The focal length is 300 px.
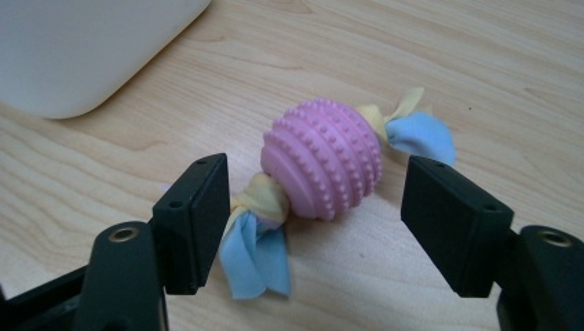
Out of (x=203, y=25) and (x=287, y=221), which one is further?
(x=203, y=25)

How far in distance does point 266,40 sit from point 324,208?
0.503 ft

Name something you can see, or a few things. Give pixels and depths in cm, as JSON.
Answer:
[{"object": "pink knobbly ball toy", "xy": [322, 157], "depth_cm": 12.0}]

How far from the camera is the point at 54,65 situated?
15.1cm

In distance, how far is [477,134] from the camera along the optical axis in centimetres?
19.4

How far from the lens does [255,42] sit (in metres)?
0.227

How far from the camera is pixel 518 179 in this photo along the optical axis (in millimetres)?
179

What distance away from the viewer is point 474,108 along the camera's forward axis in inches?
8.08

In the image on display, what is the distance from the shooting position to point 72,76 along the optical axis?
6.32 inches

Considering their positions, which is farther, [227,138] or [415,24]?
[415,24]

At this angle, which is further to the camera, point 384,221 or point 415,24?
point 415,24

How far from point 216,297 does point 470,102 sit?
0.668ft

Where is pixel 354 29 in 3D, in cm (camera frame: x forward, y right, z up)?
(23.8, 5.1, 10.9)

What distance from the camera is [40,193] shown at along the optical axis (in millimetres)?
160

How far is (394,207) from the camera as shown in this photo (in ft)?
0.548

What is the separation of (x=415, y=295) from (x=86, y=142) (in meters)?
0.200

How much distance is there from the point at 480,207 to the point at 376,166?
0.062 meters

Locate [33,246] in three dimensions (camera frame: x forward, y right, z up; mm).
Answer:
(148, -128, -40)
